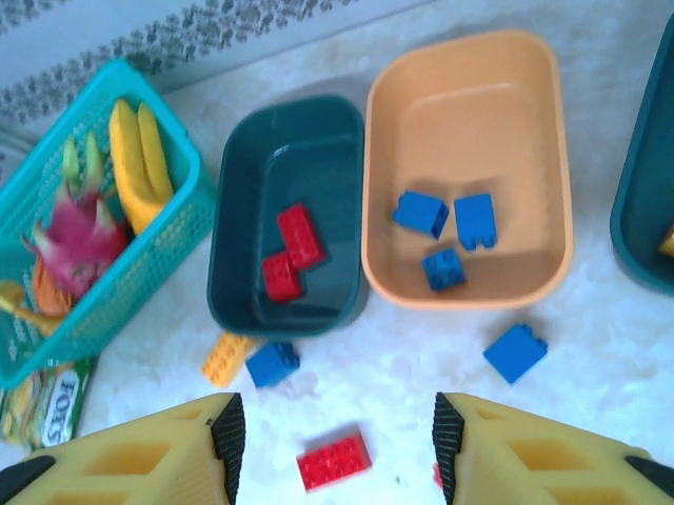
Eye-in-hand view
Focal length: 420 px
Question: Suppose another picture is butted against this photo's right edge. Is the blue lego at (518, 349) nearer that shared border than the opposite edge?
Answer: yes

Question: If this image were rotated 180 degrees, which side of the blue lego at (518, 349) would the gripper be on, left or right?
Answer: right

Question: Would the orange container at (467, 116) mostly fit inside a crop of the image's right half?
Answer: yes

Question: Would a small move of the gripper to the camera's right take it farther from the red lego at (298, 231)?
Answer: yes

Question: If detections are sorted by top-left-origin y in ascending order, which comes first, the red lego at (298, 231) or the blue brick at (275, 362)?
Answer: the red lego

